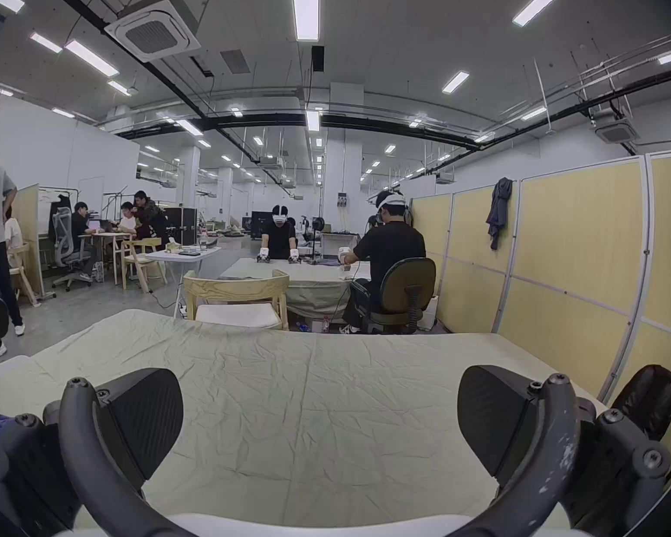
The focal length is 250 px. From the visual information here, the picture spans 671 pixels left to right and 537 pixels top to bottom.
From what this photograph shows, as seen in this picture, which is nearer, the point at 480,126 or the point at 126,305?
the point at 126,305

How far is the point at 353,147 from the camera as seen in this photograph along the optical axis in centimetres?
628.2

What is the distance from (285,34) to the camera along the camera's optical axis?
11.948 feet

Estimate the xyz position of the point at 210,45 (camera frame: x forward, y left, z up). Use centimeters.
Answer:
(364.8, 295.2, 525.9)

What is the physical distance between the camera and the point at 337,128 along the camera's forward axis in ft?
19.997

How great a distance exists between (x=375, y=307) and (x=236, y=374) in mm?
1096

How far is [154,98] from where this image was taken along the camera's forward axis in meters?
5.161

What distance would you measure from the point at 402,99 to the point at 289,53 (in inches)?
153.03

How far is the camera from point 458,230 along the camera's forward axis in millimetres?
2174

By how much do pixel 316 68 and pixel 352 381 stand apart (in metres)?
7.140

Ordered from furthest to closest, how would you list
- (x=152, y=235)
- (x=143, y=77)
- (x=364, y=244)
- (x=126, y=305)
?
1. (x=143, y=77)
2. (x=152, y=235)
3. (x=126, y=305)
4. (x=364, y=244)

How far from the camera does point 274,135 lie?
23.692 feet

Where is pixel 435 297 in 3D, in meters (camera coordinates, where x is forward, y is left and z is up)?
(2.330, -0.998, -0.297)

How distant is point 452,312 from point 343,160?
5.426m

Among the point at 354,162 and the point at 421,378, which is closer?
the point at 421,378

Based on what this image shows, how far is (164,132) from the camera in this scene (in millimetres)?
5225

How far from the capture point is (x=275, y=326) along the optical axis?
126.3 cm

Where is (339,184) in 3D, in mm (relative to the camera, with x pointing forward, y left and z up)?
(6407, -112, 2284)

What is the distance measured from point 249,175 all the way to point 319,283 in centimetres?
724.2

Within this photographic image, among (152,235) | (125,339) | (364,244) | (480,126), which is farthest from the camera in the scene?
(480,126)

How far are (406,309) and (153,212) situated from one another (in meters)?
4.063

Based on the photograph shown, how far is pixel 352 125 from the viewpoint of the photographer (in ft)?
18.161

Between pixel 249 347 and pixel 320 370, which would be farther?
pixel 249 347
